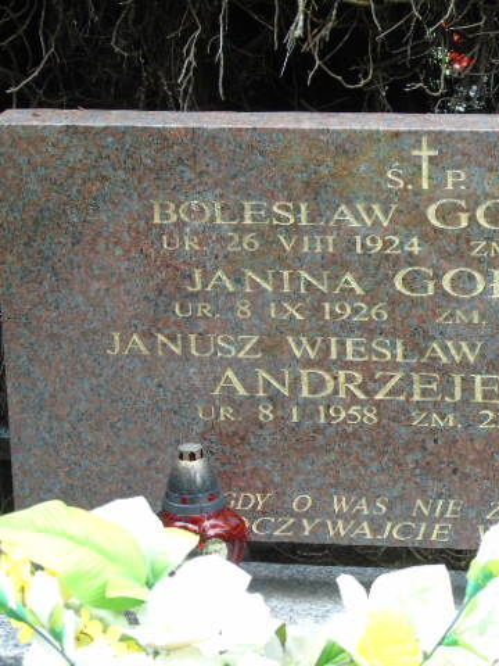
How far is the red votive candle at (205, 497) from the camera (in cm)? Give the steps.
Endpoints: (177, 448), (242, 560)
True size ~ 12.9 cm
Size in the image = sqrt((242 - 177)**2 + (560 - 448)**2) = 129 px
Focal length ~ 2100 px
Depth = focal length * true size / size in the image = 2100 * 12.9 / 129 = 210.0 cm
